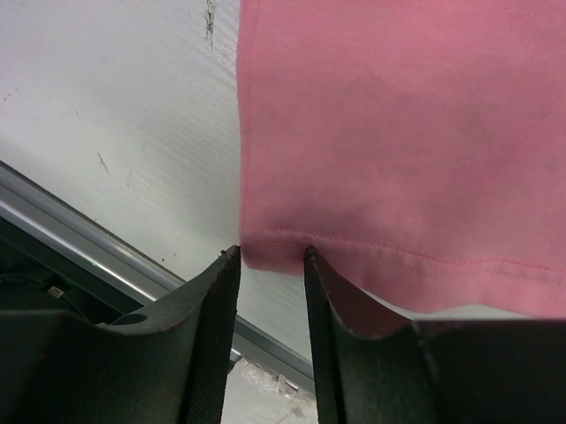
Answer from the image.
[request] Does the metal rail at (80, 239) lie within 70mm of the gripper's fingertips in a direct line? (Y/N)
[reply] N
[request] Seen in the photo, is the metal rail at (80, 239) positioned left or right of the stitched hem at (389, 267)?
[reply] left
